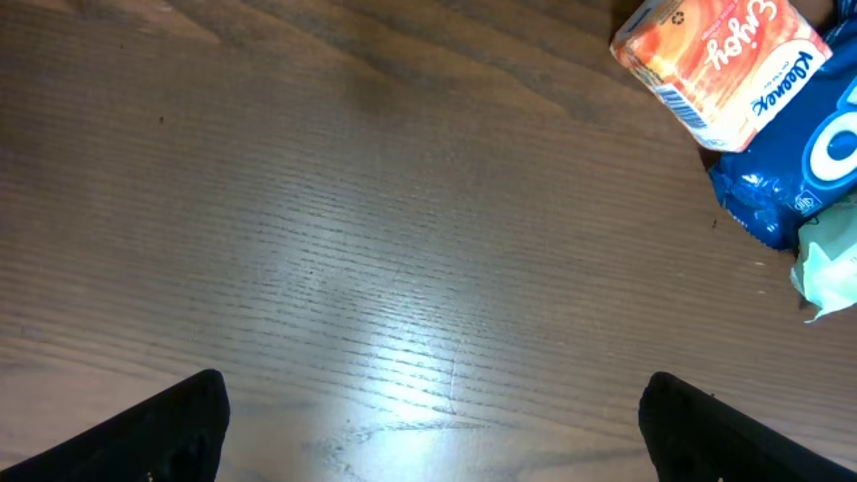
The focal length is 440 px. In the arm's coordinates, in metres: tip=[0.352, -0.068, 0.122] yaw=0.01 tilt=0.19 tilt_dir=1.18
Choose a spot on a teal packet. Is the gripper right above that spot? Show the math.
Teal packet: at (825, 267)
Spot straight below the gripper: (410, 234)
Error right in the image ≈ 0.192 m
Error up in the image ≈ -0.006 m
Image right, in the arm's axes = (cos(yaw), sin(yaw)) = (cos(0.01), sin(0.01)) = (1.000, 0.010)
Image up, in the arm's axes = (-sin(yaw), cos(yaw)) = (-0.010, 1.000)
Move = error right · image right + error up · image up = 0.192 · (1.000, 0.010) + (-0.006) · (-0.010, 1.000) = (0.192, -0.004) m
Goal = tip + move = (0.352, -0.068) + (0.192, -0.004) = (0.544, -0.072) m
Distance to move = √(0.192² + (-0.004)²) = 0.192 m
Lined up (within 0.02 m)? 0.192 ≥ 0.02, so no
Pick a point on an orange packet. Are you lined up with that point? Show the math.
Orange packet: at (725, 55)
Spot straight below the gripper: (410, 234)
Error right in the image ≈ 0.129 m
Error up in the image ≈ 0.085 m
Image right, in the arm's axes = (cos(yaw), sin(yaw)) = (cos(0.01), sin(0.01)) = (1.000, 0.010)
Image up, in the arm's axes = (-sin(yaw), cos(yaw)) = (-0.010, 1.000)
Move = error right · image right + error up · image up = 0.129 · (1.000, 0.010) + 0.085 · (-0.010, 1.000) = (0.128, 0.086) m
Goal = tip + move = (0.352, -0.068) + (0.128, 0.086) = (0.480, 0.018) m
Distance to move = √(0.128² + 0.086²) = 0.154 m
Lined up (within 0.02 m)? 0.154 ≥ 0.02, so no
